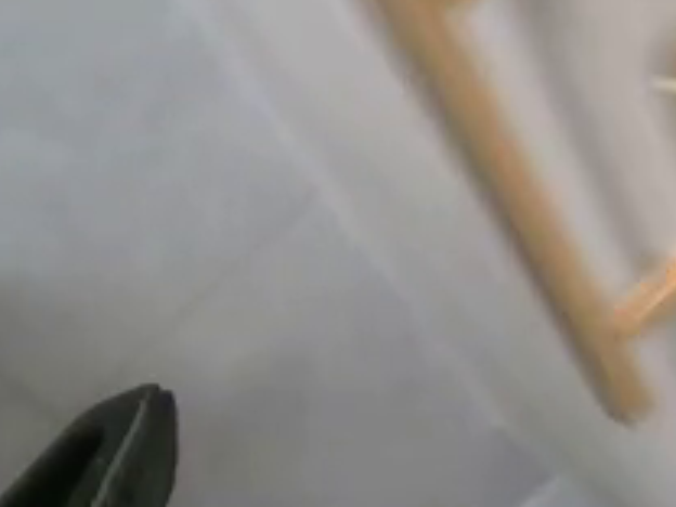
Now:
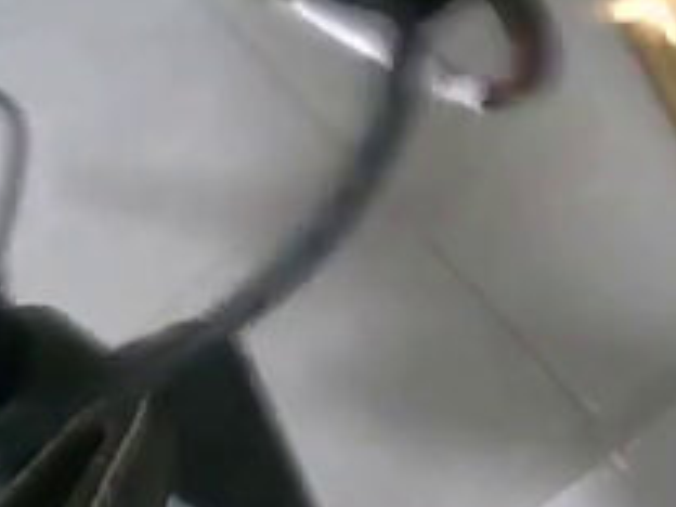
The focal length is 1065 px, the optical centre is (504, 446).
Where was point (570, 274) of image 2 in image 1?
[299, 501]
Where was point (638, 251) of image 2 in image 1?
[363, 471]
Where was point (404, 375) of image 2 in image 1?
out of view
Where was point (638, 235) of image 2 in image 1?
[361, 457]
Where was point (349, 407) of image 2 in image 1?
out of view
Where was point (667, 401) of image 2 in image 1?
out of view
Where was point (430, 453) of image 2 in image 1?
out of view
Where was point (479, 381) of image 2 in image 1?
out of view
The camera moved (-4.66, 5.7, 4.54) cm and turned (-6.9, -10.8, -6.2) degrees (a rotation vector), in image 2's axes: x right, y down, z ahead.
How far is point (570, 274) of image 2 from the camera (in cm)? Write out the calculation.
Match in image 1: (299, 501)
Lens distortion: small
Corrected for the turn = (299, 501) rotated by (6.9, 10.8, 6.2) degrees = (504, 361)
Disparity in y = 361 - 274 = 87 px
Pixels from centre = 361 - 446 = -85 px
Depth = (focal length * move down - pixels from centre * move ahead) / disparity = (1065 * 5.7 - (-85) * 4.54) / 87 = (6070.5 - (-385.9)) / 87 = 6456.4 / 87 = 74.2 cm
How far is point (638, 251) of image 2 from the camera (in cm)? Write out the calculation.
Match in image 1: (363, 471)
Lens distortion: small
Corrected for the turn = (363, 471) rotated by (6.9, 10.8, 6.2) degrees = (569, 338)
Disparity in y = 338 - 251 = 87 px
Pixels from centre = 338 - 446 = -108 px
Depth = (focal length * move down - pixels from centre * move ahead) / disparity = (1065 * 5.7 - (-108) * 4.54) / 87 = (6070.5 - (-490.32)) / 87 = 6560.82 / 87 = 75.4 cm
